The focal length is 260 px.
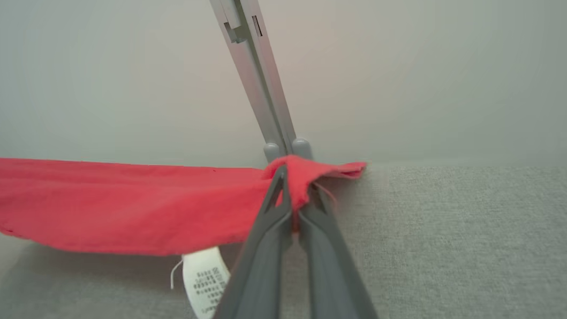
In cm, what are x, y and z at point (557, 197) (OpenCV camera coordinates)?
(20.7, 2.9, 19.0)

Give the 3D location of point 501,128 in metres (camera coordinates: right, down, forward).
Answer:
(0.419, -0.059, 0.489)

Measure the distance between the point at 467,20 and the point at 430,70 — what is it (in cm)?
8.9

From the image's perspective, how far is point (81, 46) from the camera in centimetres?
54.6

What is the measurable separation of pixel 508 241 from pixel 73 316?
13.06 inches

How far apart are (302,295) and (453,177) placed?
0.170 m

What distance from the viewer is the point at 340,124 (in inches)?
21.72

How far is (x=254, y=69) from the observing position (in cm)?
51.5

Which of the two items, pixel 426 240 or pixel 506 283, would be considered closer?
pixel 506 283

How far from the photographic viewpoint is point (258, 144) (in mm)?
624

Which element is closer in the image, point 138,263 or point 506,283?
point 506,283

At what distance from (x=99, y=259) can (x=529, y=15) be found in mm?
645

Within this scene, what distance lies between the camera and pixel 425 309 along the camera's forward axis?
153 millimetres

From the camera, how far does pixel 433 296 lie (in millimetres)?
158

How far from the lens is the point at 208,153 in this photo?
0.671 meters

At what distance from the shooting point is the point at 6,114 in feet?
2.367

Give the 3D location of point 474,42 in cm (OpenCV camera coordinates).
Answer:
(30.9, -19.1, 41.0)

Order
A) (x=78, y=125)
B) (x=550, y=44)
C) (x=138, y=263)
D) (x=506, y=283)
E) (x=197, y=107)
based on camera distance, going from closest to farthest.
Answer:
(x=506, y=283) → (x=138, y=263) → (x=550, y=44) → (x=197, y=107) → (x=78, y=125)

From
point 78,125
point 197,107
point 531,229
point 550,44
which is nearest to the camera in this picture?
point 531,229

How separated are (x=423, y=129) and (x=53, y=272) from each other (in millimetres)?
599

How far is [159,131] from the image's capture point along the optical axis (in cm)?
65.5

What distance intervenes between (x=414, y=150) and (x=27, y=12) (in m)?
0.860

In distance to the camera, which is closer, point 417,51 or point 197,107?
point 417,51
